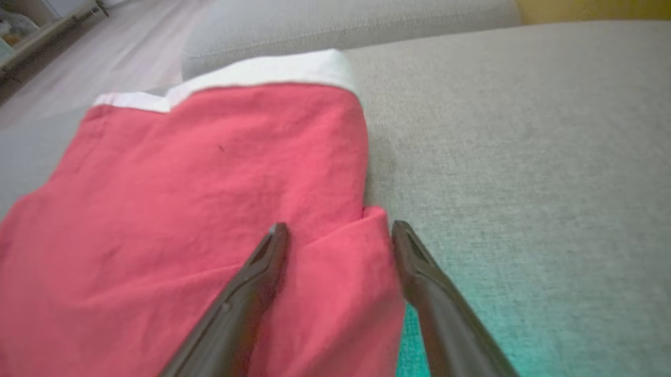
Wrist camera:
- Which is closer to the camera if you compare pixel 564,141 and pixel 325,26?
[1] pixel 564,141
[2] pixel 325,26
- 1
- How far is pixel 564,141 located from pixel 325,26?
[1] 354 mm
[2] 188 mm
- 1
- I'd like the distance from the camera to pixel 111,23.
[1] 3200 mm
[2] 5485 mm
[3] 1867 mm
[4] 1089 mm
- 3
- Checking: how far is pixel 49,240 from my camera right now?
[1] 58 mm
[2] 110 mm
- 2
